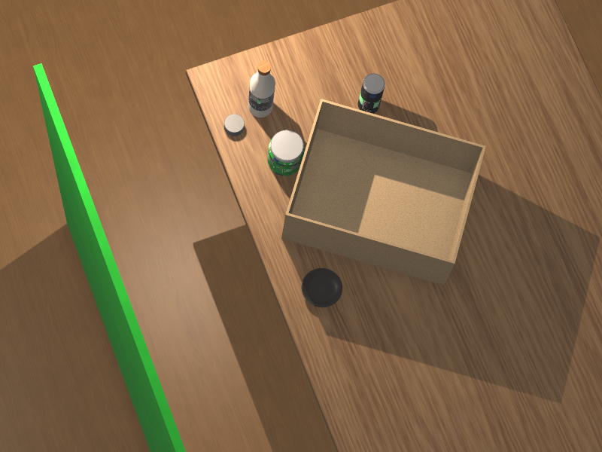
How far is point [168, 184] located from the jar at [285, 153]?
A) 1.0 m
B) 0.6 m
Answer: A
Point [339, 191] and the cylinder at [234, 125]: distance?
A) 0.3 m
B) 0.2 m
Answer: A
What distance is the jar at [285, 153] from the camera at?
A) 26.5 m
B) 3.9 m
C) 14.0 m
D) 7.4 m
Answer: B
